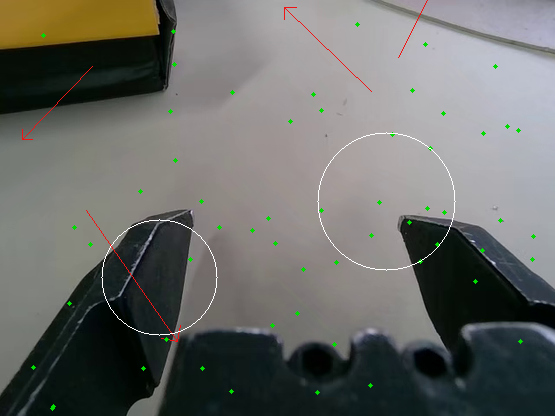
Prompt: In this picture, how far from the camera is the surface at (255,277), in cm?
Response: approx. 11.3 centimetres

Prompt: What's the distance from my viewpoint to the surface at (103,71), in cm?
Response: approx. 15.0 centimetres

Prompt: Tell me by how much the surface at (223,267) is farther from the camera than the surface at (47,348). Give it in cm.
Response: approx. 6.2 centimetres

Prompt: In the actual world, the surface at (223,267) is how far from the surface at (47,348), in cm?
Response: approx. 6.5 centimetres

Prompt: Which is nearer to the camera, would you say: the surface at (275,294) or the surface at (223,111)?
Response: the surface at (275,294)

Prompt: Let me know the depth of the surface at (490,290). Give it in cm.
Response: approx. 6.4 centimetres

